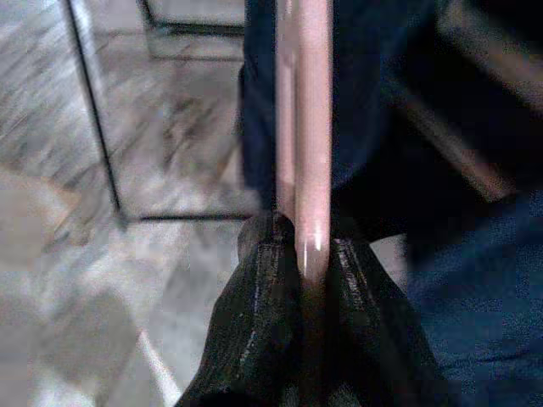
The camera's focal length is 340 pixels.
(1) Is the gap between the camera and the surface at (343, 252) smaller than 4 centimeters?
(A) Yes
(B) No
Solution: B
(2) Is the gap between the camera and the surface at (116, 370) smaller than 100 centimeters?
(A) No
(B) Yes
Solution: B
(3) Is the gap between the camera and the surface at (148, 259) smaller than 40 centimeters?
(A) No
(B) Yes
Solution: A
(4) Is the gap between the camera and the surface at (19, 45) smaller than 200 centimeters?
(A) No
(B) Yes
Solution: B
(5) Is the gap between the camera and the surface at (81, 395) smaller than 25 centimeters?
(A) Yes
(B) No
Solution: B
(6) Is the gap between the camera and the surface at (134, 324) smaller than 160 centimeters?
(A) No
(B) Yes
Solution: B
